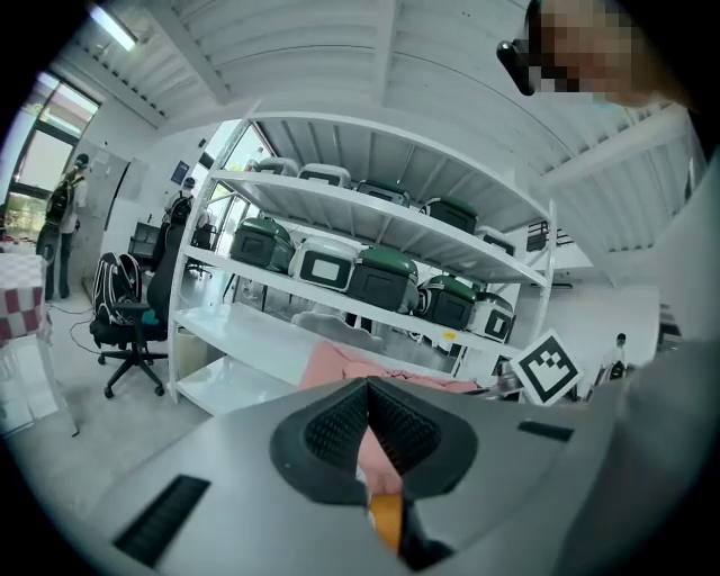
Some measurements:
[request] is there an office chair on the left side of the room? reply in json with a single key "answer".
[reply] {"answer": "yes"}
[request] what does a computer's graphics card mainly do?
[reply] it handles the work of drawing images and video for the screen.
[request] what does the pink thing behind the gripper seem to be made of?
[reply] soft fabric
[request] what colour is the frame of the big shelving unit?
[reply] the shelving frame is white.
[request] For this image, determine the depth of the green-lidded cases at 381,278. Give it in m. Round it.
[reply] 0.71
[request] Work out how far the point at 502,206 is from the camera's viewpoint. Give it in m. Round it.
[reply] 0.79
[request] What is the depth value of the point at 224,397, in m? Round it.
[reply] 0.75
[request] Which one is closer up, the point at 280,358 or the point at 465,199?
[reply] point at 280,358
